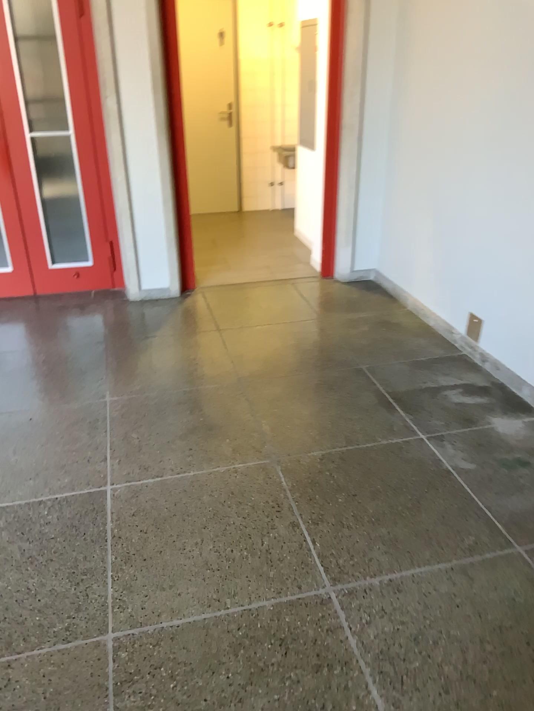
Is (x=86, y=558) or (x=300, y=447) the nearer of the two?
(x=86, y=558)

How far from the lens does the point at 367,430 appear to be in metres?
2.65

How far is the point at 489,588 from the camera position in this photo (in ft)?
6.07

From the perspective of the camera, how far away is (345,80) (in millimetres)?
3955

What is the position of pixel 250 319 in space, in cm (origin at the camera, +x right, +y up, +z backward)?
(-10, 18, -381)

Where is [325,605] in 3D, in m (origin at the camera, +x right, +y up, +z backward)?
(0.18, -0.79, -1.80)

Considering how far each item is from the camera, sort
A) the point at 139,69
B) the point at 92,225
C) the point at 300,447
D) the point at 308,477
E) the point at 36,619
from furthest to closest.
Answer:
the point at 92,225 > the point at 139,69 > the point at 300,447 > the point at 308,477 > the point at 36,619

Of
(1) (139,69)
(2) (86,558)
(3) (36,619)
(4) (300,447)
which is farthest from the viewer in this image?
(1) (139,69)

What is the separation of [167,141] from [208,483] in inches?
93.5

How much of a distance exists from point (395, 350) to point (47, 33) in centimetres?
286

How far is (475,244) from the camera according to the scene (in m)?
3.15

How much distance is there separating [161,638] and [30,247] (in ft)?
10.2

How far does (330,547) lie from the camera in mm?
2014

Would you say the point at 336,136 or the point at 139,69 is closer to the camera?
the point at 139,69

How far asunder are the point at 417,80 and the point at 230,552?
2955 mm

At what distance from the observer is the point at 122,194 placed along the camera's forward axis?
155 inches

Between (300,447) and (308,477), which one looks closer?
(308,477)

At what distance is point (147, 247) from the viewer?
404cm

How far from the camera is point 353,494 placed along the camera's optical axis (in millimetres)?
2264

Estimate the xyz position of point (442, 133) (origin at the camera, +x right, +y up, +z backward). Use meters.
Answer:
(1.00, 1.21, -3.34)

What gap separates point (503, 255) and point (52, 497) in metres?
2.35

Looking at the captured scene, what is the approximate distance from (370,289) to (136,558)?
2.84 metres

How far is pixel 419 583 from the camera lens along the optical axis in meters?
1.87
